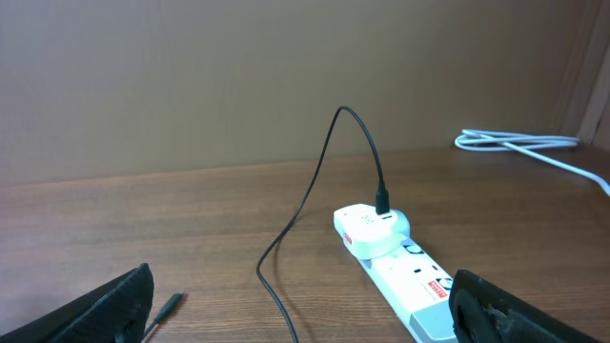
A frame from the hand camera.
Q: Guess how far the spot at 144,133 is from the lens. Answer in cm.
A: Depth: 61.2 cm.
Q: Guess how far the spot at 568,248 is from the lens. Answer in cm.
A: Depth: 34.5 cm.
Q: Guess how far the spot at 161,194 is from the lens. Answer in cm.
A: Depth: 55.3 cm.
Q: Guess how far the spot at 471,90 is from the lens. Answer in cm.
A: Depth: 58.1 cm.
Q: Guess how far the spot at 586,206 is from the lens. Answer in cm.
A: Depth: 40.9 cm.
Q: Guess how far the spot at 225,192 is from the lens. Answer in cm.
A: Depth: 53.8 cm.
